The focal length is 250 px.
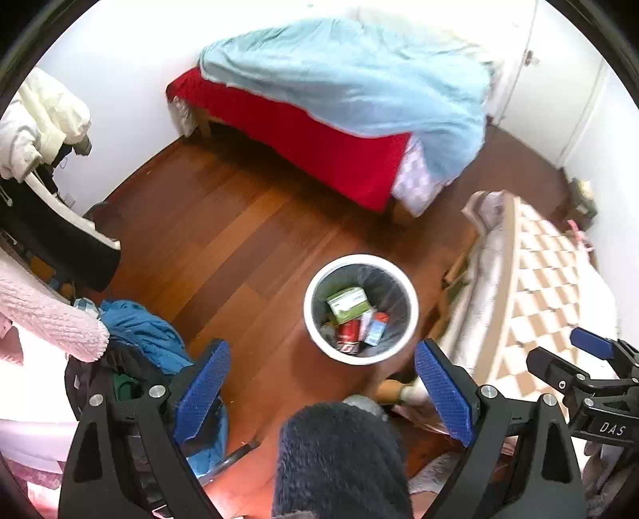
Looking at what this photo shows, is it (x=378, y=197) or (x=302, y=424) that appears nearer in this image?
(x=302, y=424)

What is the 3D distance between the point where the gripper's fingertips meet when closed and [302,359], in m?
0.633

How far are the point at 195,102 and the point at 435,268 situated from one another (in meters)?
1.487

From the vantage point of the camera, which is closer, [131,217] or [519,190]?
[131,217]

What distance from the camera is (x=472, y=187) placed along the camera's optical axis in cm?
114.0

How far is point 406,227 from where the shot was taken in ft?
3.182

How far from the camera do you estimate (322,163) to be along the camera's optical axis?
87.6cm

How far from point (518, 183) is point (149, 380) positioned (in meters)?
2.129

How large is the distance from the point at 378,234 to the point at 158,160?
142.5cm

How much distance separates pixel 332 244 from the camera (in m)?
0.921

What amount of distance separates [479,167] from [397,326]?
136.5 centimetres

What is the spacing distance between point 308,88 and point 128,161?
1.212m

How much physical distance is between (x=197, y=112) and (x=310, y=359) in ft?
5.041

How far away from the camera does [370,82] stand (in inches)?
20.89

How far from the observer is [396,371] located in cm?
69.8

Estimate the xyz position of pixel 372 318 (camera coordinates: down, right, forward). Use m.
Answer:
(0.129, 0.136, 0.639)

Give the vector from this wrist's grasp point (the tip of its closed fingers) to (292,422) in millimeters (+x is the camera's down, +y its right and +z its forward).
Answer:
(165, -39, 145)

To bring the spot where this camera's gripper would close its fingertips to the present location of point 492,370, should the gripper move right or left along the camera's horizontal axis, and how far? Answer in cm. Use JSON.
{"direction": "right", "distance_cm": 26.5}

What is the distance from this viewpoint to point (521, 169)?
4.415ft

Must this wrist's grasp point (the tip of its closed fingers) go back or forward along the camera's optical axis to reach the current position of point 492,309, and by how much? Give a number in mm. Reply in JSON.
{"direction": "forward", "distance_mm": 208}

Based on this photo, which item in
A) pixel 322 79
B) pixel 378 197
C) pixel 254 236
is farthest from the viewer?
pixel 254 236

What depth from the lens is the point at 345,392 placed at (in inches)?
26.32

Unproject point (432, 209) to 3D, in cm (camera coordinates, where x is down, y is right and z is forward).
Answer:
(-28.2, 51.1, 102.9)

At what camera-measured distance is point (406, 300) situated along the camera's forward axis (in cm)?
53.8

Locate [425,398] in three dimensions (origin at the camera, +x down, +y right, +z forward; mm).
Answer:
(188, 152, 301)

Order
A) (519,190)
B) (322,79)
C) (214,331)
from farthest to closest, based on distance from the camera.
(519,190), (214,331), (322,79)

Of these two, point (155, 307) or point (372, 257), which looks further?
point (155, 307)
